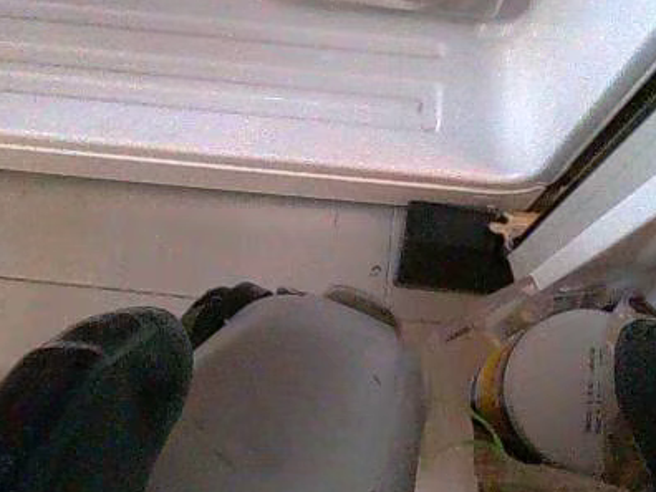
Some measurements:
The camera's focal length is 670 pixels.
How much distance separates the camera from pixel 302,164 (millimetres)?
That's 473 millimetres.
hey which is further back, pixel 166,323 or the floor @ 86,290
I'd go with the floor @ 86,290.
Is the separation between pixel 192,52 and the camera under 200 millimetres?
no
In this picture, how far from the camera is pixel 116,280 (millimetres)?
The depth is 551 millimetres.
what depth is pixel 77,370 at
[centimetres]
Somewhere near 7.2 centimetres.
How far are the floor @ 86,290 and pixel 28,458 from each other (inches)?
I'd say 20.4 inches.
